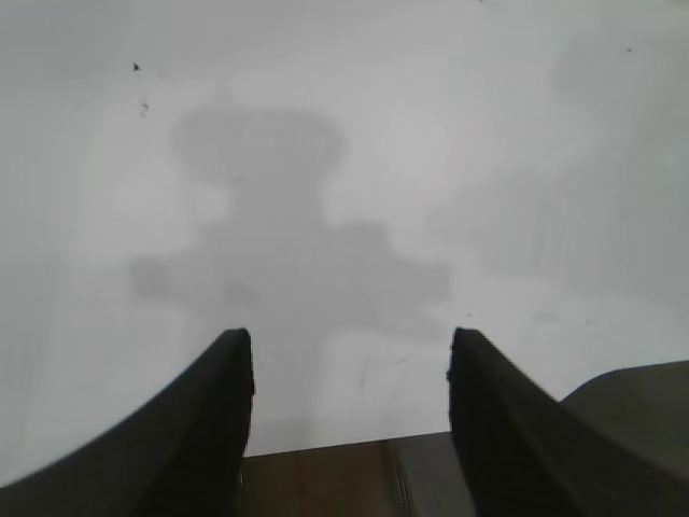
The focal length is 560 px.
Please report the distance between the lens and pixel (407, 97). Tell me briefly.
About 28.7 centimeters.
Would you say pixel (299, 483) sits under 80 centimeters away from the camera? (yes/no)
Yes.
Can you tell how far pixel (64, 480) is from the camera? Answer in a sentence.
It's about 6.7 centimeters away.
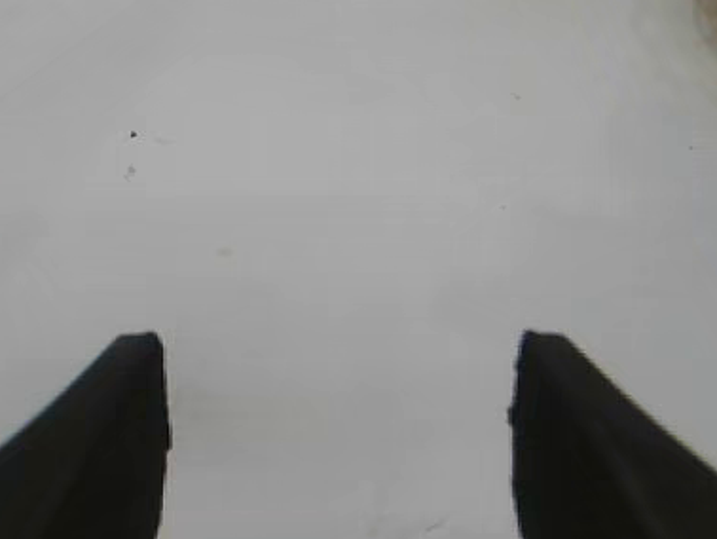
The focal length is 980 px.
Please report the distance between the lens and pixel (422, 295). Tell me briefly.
About 38.3 centimeters.
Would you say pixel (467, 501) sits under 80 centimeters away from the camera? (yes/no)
Yes.
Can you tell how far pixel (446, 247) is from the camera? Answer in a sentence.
It's about 39.3 centimeters away.
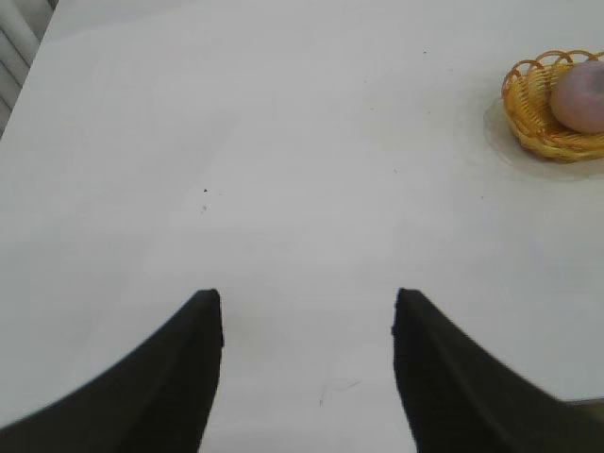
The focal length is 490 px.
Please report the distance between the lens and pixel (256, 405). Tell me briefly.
About 32.5 centimeters.
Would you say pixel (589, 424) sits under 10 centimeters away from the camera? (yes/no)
Yes.
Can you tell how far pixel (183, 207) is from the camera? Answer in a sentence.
It's about 41.8 centimeters away.
